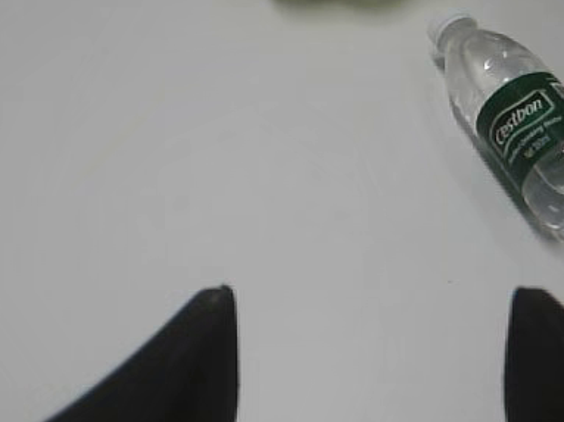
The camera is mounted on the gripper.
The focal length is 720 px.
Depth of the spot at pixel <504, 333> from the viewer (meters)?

0.376 m

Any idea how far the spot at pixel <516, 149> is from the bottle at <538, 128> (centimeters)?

1.7 cm

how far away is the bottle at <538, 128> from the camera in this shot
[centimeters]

39.0 cm

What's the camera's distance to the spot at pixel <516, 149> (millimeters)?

399 mm

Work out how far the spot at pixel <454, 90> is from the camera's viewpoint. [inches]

18.2 in

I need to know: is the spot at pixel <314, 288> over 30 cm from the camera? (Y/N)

Y

